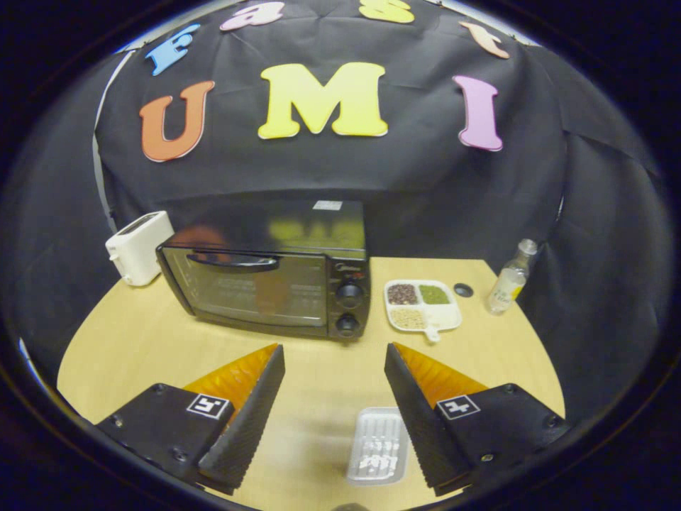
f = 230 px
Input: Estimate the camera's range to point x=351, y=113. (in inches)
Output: 20.4
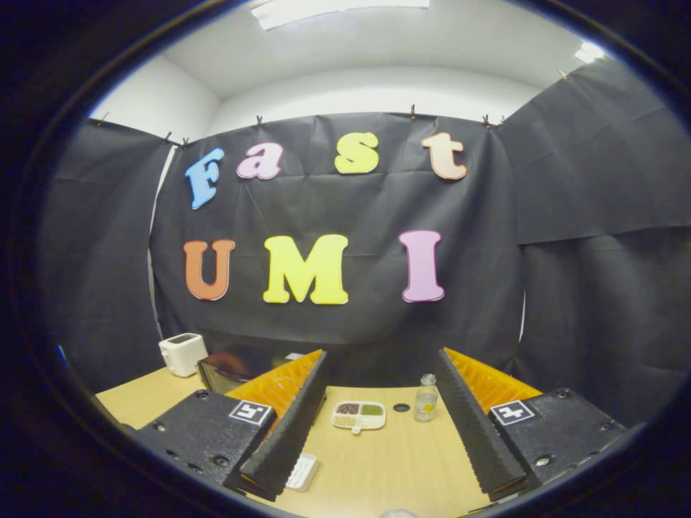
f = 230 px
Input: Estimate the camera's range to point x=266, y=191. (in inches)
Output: 38.5
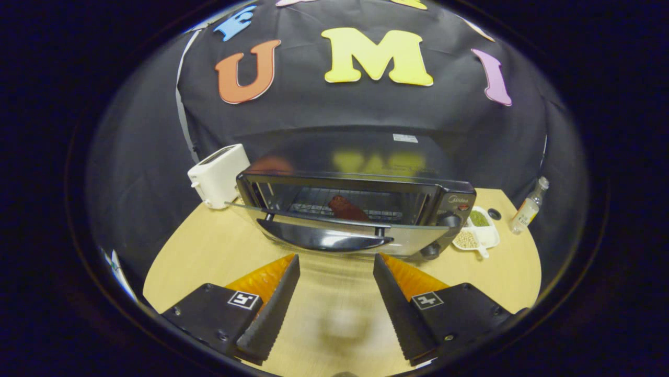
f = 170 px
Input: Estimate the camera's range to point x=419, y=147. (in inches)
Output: 11.0
